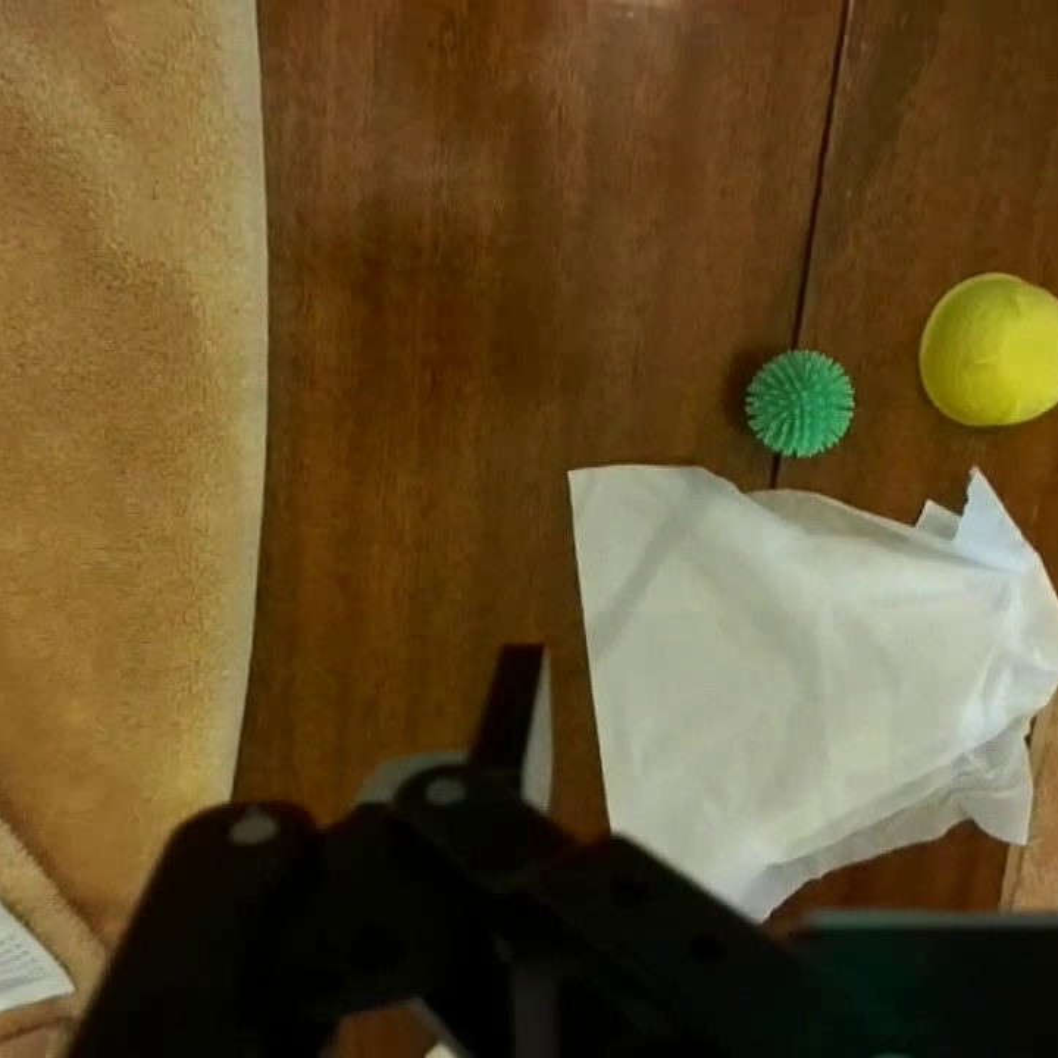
Q: How far should the jaws open to grab the green spiky ball at (798, 401)?
A: roughly 4.0 centimetres
Q: Depth reading at the green spiky ball at (798, 401)?
A: Its depth is about 38.7 centimetres.
Q: Distance of the upturned yellow cup at (999, 348) relative to the green spiky ball at (798, 401)?
A: Approximately 7.8 centimetres.
Q: Give the depth of the upturned yellow cup at (999, 348) relative to the camera.
A: It's roughly 39.6 centimetres from the lens.
